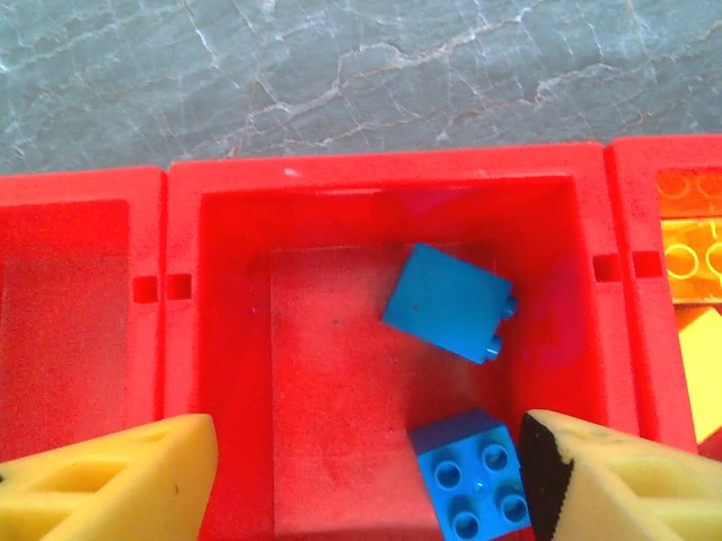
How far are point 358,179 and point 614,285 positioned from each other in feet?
0.234

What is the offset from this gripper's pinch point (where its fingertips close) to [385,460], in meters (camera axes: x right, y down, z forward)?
(0.011, 0.043, 0.088)

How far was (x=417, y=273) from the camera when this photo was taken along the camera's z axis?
158 mm

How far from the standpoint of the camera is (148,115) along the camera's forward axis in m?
0.209

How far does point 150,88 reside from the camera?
21.0cm

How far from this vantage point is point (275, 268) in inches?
7.60

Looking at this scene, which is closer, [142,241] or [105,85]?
[142,241]

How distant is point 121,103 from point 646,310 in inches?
9.01

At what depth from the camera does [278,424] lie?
0.606ft

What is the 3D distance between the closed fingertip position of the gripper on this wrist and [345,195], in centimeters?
6.3

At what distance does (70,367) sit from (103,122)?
11.5cm

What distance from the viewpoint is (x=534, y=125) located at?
0.658 feet

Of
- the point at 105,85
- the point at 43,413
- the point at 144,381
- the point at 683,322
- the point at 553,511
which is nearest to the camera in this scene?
the point at 553,511

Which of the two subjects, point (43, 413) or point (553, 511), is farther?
point (43, 413)

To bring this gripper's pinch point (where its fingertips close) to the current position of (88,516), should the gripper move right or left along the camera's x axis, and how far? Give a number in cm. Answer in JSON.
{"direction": "left", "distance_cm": 3.6}

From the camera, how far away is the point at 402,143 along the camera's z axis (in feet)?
0.662

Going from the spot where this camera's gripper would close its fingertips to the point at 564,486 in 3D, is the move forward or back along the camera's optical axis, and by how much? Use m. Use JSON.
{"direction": "back", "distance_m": 0.021}

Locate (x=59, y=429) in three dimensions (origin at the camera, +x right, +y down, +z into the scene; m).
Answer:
(-0.127, 0.068, 0.188)

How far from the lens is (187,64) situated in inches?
8.32

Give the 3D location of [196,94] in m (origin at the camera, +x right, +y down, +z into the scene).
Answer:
(-0.075, -0.084, 0.209)

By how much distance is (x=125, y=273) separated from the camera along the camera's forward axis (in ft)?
0.641

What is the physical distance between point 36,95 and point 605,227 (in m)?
0.251

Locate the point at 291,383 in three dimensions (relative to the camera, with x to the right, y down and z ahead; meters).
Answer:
(-0.027, 0.047, 0.187)

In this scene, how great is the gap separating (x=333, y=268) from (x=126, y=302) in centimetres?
9.2

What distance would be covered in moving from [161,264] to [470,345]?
0.103 meters

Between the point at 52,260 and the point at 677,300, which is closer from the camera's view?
the point at 677,300

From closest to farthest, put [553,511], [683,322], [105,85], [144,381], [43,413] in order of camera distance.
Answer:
[553,511] → [144,381] → [683,322] → [43,413] → [105,85]
